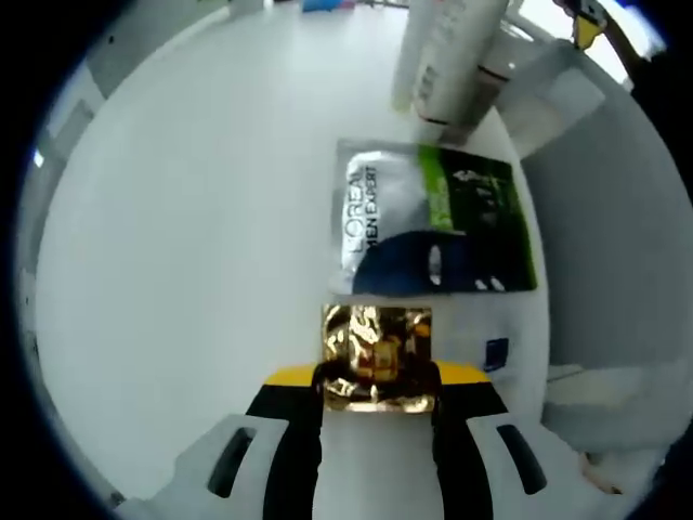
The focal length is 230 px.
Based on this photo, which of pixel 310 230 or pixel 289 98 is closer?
pixel 310 230

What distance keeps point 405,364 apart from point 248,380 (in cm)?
9.6

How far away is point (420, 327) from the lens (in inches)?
5.12

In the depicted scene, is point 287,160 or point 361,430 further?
point 287,160

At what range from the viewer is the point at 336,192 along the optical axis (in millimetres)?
147

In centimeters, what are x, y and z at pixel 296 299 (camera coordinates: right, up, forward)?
(-4.2, -1.9, 13.0)

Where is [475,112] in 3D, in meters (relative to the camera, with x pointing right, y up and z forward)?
(0.079, 0.113, 0.126)

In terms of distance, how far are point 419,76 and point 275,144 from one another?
12.0 centimetres

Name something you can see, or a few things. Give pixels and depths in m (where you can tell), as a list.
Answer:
- sachet [433,222]: 0.147 m
- white tube [444,60]

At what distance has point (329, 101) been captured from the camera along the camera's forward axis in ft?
0.56

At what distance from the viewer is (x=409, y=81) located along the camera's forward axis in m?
0.14

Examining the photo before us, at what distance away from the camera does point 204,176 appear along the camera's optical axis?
0.14m

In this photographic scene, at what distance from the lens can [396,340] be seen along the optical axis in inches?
4.97

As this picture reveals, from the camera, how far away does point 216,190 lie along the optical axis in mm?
141

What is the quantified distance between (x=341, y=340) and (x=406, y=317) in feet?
0.13

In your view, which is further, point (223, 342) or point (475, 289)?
point (475, 289)

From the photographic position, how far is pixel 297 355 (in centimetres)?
12.2

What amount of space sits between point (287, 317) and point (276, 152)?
12.3 centimetres
